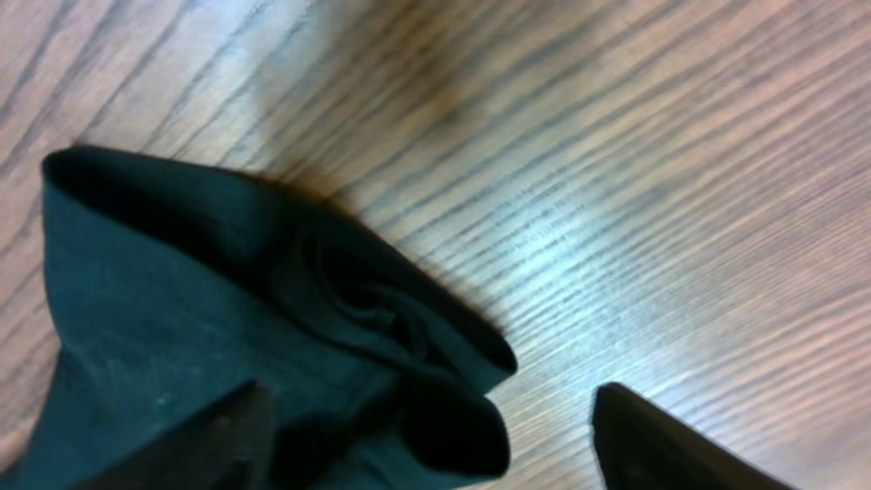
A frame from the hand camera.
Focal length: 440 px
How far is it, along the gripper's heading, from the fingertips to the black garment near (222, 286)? Estimated 5.6 cm.
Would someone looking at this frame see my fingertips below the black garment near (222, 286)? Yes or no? Yes.
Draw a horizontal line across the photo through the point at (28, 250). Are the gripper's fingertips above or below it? The gripper's fingertips appear below the point at (28, 250) in the photo.
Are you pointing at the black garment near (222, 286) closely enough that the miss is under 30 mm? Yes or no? no
